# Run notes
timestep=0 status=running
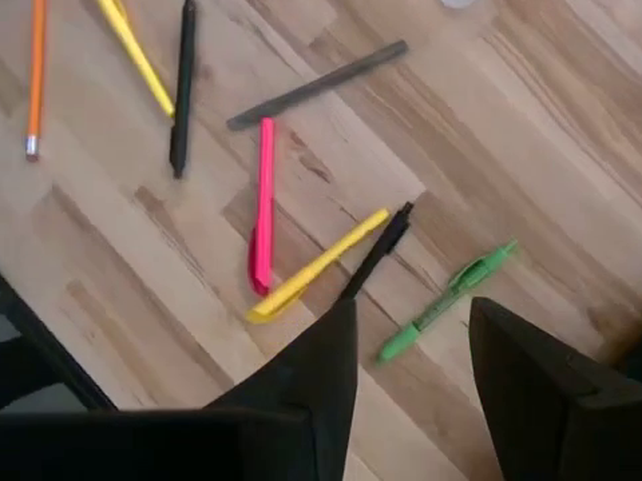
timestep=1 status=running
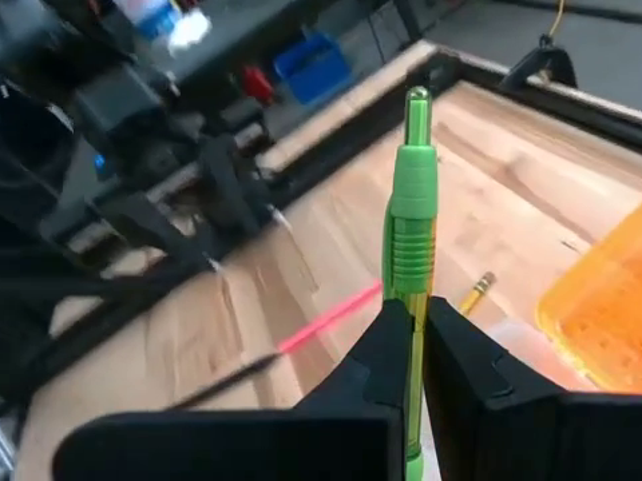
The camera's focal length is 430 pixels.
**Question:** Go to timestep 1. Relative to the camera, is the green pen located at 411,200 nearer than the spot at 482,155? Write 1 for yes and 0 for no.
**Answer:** 1

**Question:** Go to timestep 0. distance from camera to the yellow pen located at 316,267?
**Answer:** 33.5 cm

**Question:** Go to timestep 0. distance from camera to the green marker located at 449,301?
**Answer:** 31.7 cm

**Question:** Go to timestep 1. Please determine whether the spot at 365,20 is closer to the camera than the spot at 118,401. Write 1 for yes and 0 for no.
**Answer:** 0

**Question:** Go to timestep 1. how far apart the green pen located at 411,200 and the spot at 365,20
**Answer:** 387.5 cm

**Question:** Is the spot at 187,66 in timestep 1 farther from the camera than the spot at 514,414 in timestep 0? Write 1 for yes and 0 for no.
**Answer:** 1

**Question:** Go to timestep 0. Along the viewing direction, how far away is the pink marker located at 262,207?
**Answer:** 34.3 cm

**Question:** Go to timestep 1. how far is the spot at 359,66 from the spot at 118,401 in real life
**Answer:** 311.5 cm

